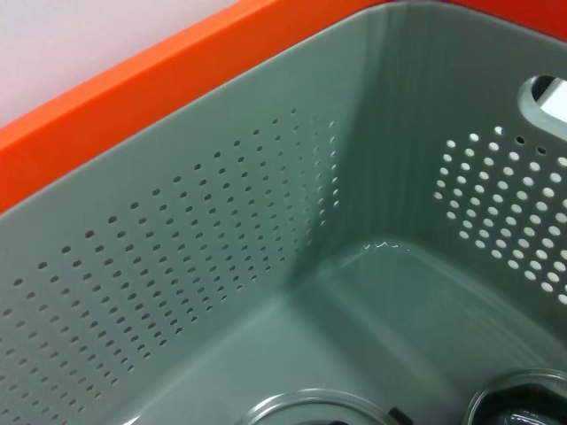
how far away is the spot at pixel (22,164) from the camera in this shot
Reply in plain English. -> From where the picture was taken, the spot at pixel (22,164) is about 6.9 inches away.
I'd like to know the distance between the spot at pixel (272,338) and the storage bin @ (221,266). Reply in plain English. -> Measured point to point, the spot at pixel (272,338) and the storage bin @ (221,266) are 2.7 inches apart.
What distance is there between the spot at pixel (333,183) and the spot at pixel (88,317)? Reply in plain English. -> distance from the spot at pixel (333,183) to the spot at pixel (88,317) is roughly 5.6 inches
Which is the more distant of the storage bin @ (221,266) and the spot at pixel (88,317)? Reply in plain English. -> Comparing the spot at pixel (88,317) and the storage bin @ (221,266), the more distant object is the storage bin @ (221,266).
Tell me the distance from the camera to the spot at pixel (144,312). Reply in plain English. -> Measured from the camera, the spot at pixel (144,312) is 10.3 inches away.
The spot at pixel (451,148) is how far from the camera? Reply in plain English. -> The spot at pixel (451,148) appears at a camera distance of 10.7 inches.
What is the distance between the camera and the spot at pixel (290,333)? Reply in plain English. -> From where the picture was taken, the spot at pixel (290,333) is about 12.7 inches away.
